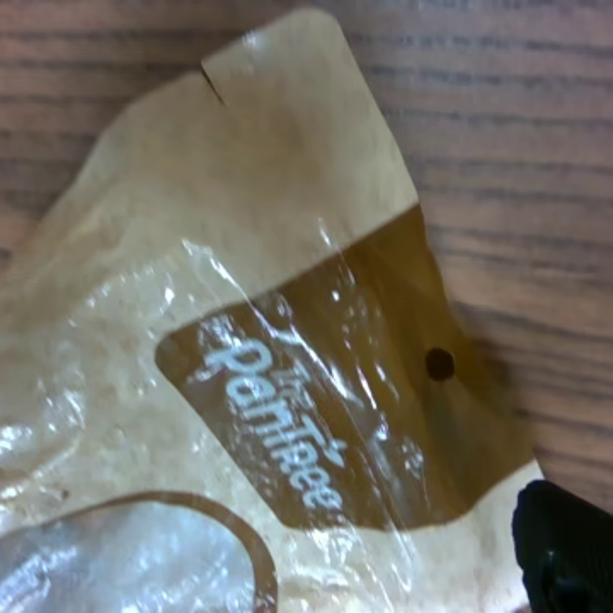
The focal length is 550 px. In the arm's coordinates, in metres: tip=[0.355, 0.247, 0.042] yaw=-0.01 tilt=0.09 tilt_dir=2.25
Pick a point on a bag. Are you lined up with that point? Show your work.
Bag: at (273, 392)
Going straight down, the gripper lands at: (258, 412)
Offset right in the picture ≈ 0.004 m
Offset up in the picture ≈ 0.005 m
Picture right, in the arm's axes = (cos(yaw), sin(yaw)) = (cos(-0.01), sin(-0.01)) = (1.000, -0.010)
Picture up, in the arm's axes = (-sin(yaw), cos(yaw)) = (0.010, 1.000)
Move = offset right * picture right + offset up * picture up = 0.004 * (1.000, -0.010) + 0.005 * (0.010, 1.000) = (0.004, 0.005) m
Goal = tip + move = (0.355, 0.247) + (0.004, 0.005) = (0.359, 0.252) m
Distance to move = sqrt(0.004^2 + 0.005^2) = 0.006 m
Lined up (within 0.02 m)? 0.006 < 0.02, so yes
